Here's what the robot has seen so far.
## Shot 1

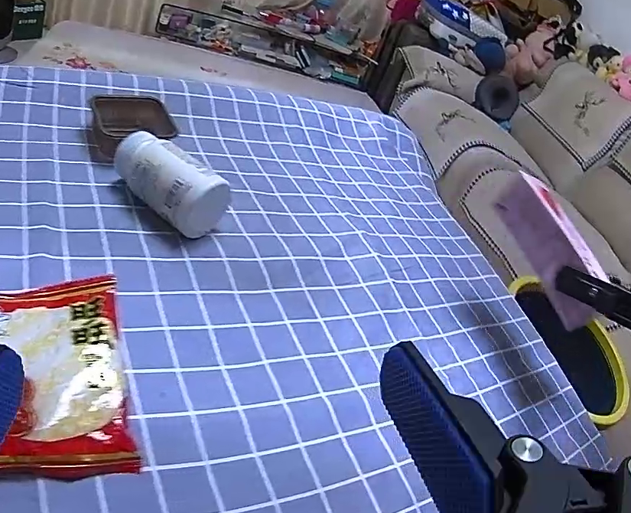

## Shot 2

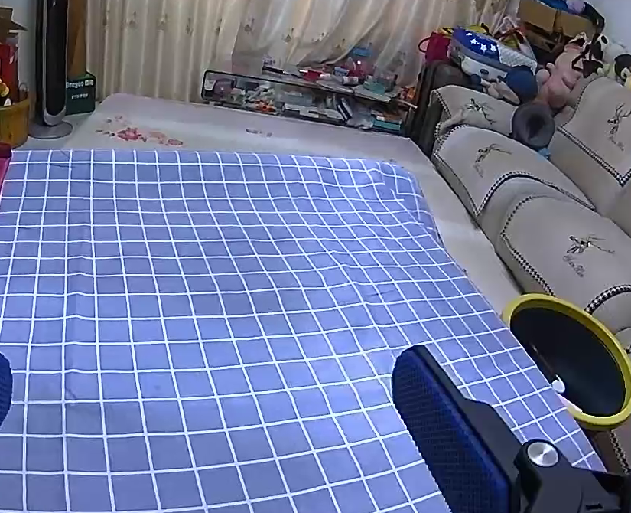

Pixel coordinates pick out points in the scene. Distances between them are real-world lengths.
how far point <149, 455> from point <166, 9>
282.3 cm
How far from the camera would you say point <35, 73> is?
201.3 cm
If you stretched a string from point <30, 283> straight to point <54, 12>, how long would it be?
219.3 cm
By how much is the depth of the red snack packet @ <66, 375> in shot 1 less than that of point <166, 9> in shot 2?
226.6 cm
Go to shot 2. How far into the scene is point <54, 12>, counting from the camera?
183.9 cm
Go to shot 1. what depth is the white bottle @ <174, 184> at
29.0 cm
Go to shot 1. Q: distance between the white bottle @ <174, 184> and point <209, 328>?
9.7 cm
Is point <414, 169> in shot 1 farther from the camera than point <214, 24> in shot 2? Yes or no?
no
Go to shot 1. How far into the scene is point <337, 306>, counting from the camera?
32.4 cm
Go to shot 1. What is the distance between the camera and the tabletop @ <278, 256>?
33.5 cm
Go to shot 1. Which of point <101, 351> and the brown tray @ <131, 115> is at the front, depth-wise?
point <101, 351>
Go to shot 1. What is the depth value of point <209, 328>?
26.3 cm
